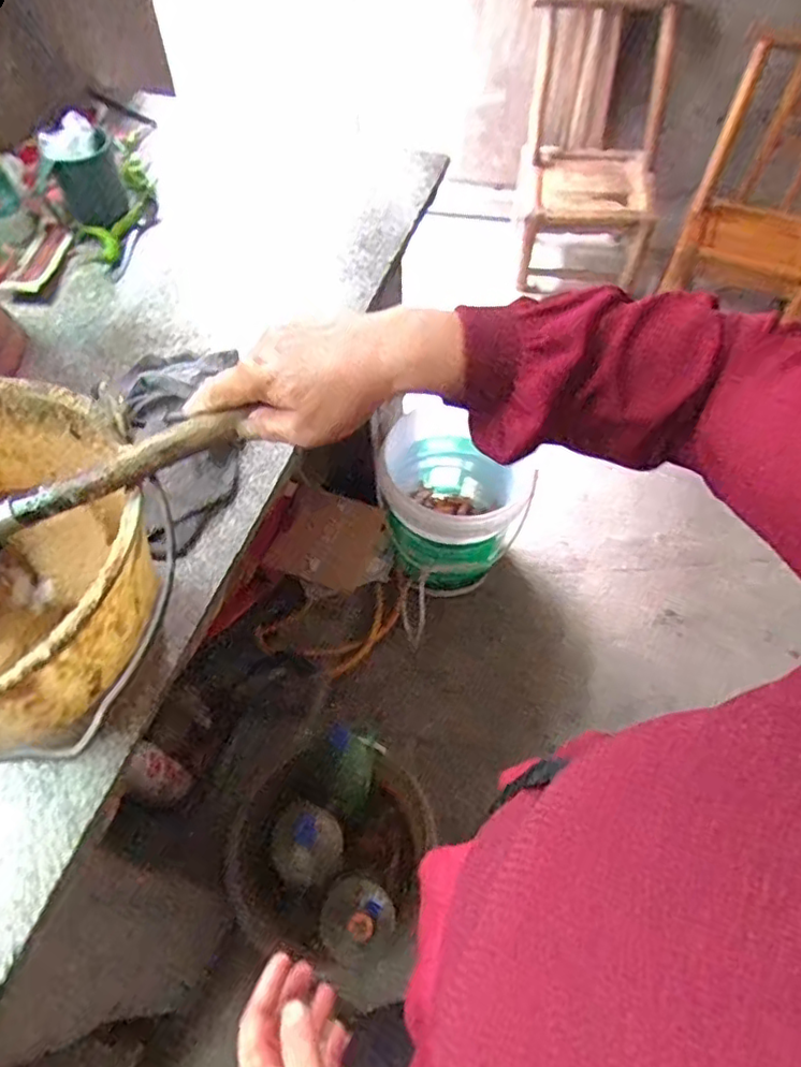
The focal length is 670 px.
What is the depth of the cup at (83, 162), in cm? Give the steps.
Opposite edges: (62, 117), (114, 224)
Real span ≈ 15.5 cm
Span in the image = √((114 - 62)² + (224 - 117)²) = 119 px
Depth = focal length × real span / span in the image = 670 × 15.5 / 119 = 87.3 cm
